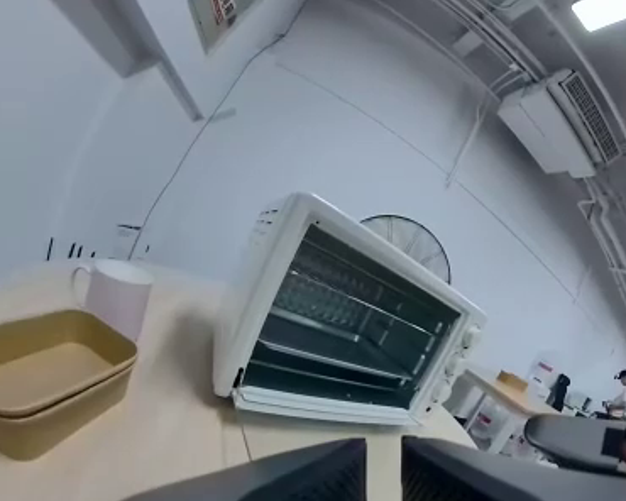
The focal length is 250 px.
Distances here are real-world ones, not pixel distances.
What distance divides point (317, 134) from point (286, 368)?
1773 mm

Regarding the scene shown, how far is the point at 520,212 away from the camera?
6.792 feet

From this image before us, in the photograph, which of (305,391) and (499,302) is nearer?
(305,391)

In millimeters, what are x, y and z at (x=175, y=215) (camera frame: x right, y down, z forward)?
(-895, -249, 1686)

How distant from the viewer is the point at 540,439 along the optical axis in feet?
0.303

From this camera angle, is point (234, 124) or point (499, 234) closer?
point (234, 124)

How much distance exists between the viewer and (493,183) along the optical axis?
202.5cm

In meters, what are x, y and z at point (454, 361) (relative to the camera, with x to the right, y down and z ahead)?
(0.252, 0.195, 0.381)

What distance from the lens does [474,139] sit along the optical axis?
199.1 centimetres

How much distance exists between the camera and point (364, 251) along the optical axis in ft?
1.031

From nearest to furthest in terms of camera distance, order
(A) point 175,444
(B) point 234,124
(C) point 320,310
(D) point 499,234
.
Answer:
(A) point 175,444
(C) point 320,310
(B) point 234,124
(D) point 499,234

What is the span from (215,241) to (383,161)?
4.256ft

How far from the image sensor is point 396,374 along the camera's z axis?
389 millimetres

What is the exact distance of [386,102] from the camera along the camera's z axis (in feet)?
6.198

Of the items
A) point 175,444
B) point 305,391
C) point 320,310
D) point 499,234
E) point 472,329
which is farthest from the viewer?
point 499,234

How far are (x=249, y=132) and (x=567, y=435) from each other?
2.003 metres

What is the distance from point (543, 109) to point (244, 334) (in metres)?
2.472

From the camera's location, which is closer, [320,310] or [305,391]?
[305,391]

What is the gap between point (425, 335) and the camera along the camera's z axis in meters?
0.436

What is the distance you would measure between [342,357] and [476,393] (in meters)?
2.676

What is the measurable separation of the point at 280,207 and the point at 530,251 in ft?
9.438

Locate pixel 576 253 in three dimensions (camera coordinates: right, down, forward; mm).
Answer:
(3243, -188, 2203)

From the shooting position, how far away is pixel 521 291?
2.080 m
